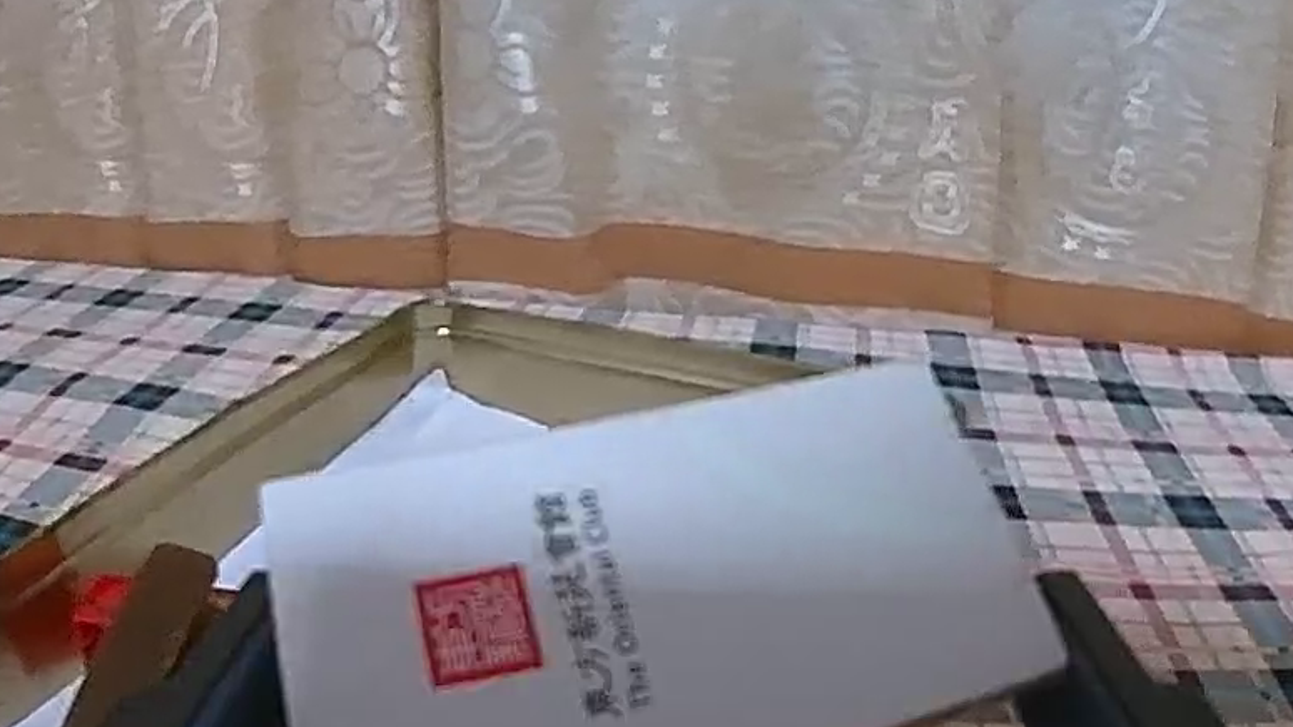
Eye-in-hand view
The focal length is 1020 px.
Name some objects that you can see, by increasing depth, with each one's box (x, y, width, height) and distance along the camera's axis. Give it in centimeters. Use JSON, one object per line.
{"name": "red object", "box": [414, 565, 129, 124], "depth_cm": 9.3}
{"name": "red object", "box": [70, 575, 62, 83], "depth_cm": 20.4}

